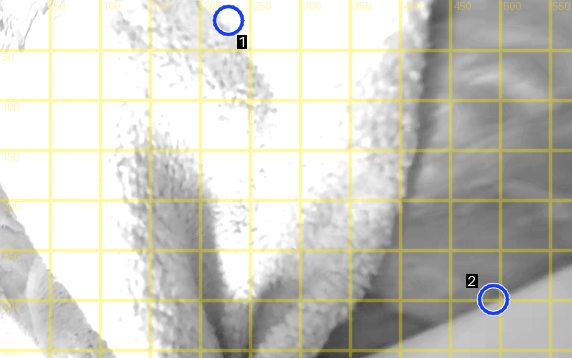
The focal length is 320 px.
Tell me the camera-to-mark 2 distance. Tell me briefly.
Approximately 7.4 centimetres.
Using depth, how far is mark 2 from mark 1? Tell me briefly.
Somewhere around 7.9 centimetres.
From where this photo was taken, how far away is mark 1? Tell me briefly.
7.9 centimetres or so.
